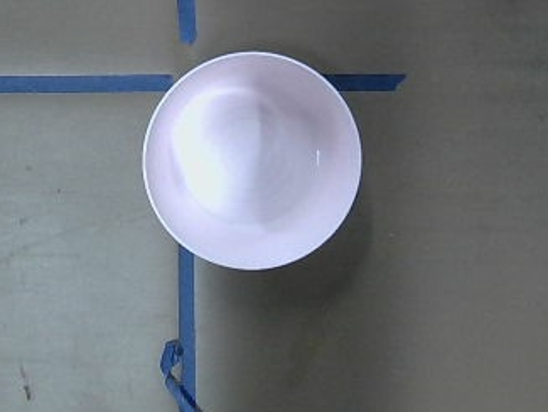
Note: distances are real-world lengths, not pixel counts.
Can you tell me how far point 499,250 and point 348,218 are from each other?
0.10m

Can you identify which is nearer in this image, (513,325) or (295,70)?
(295,70)

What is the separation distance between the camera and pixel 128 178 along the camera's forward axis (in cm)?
46.6

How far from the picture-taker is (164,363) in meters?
0.49

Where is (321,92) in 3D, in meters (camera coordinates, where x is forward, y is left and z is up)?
(0.427, -0.025, 0.062)

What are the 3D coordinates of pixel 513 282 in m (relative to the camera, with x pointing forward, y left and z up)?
(0.494, -0.146, -0.047)

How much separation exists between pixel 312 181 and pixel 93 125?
5.29 inches

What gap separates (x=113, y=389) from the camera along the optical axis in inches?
19.29

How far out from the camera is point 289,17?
17.90 inches

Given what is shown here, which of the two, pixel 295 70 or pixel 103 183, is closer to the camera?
pixel 295 70

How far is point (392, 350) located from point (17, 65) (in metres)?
0.29

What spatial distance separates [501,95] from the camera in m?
0.47

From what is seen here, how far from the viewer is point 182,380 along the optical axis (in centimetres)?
49.2

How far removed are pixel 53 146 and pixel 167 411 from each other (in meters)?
0.18

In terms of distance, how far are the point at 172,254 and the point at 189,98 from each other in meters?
0.10

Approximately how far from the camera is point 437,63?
0.47 m

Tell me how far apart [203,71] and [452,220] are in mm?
179

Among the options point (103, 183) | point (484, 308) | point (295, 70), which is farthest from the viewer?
point (484, 308)

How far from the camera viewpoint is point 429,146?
47.4 cm

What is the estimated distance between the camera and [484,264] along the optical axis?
491 mm

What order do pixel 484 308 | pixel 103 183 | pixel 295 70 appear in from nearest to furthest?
pixel 295 70 < pixel 103 183 < pixel 484 308

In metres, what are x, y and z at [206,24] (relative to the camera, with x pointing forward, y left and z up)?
(0.452, 0.039, 0.106)

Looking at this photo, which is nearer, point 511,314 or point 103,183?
point 103,183
